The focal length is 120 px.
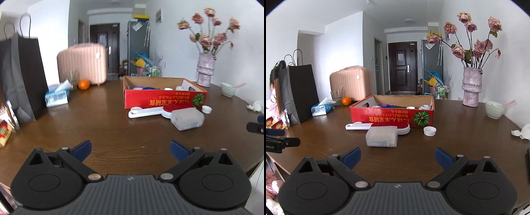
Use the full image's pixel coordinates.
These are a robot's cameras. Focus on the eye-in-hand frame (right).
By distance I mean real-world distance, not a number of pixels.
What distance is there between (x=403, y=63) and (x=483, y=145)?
16.372 feet

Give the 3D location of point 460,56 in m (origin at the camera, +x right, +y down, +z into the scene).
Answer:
(0.303, -0.309, 0.489)

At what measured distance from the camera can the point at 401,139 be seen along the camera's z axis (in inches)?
14.78

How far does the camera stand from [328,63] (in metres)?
2.896

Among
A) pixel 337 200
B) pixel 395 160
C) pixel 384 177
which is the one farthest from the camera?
pixel 395 160

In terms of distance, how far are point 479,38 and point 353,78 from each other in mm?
1101

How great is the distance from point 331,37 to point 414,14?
2514 millimetres

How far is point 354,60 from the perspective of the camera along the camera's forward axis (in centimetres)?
276.6

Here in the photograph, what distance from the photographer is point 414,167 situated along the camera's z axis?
261 mm

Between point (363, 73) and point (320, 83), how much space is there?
3401 mm

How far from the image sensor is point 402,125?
405 mm

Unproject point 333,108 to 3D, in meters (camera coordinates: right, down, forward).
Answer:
(-0.436, -0.075, 0.734)

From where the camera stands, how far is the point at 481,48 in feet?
1.444

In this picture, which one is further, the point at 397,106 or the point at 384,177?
the point at 397,106

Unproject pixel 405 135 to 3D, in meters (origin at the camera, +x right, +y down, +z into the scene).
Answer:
(0.024, 0.053, 0.394)

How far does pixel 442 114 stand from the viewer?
22.11 inches

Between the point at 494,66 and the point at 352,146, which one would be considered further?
the point at 494,66

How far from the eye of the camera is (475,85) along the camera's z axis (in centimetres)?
60.1

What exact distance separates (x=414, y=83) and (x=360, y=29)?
10.212 ft

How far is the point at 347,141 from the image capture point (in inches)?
14.62

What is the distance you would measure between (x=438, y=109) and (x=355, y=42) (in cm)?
303.4

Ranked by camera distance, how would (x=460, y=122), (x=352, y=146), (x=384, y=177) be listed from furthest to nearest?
(x=460, y=122) → (x=352, y=146) → (x=384, y=177)

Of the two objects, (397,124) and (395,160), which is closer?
(395,160)
